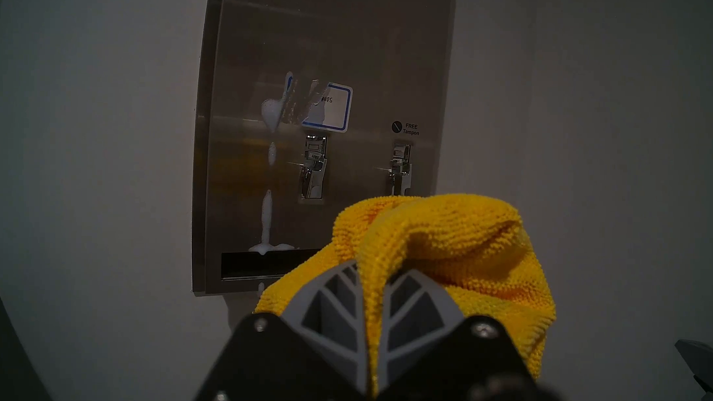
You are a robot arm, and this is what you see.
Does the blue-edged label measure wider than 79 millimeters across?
No.
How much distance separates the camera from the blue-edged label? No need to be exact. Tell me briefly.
Approximately 400 millimeters.
